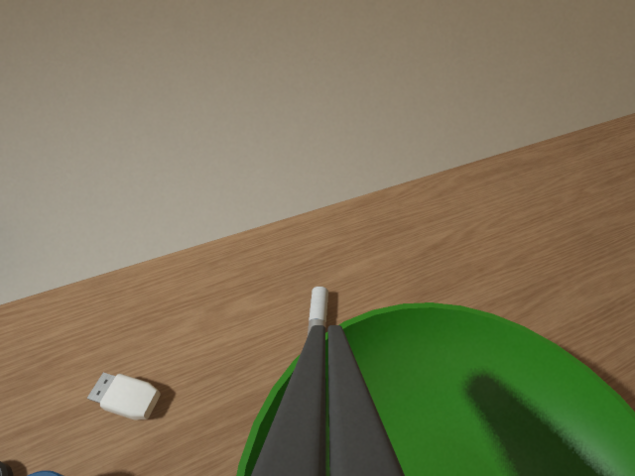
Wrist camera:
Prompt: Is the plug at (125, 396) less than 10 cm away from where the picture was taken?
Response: Nope.

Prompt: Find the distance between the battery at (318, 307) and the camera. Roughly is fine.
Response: 24 cm.

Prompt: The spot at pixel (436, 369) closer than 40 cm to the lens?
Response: Yep.

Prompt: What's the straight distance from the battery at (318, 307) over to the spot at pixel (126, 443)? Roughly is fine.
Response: 12 cm.

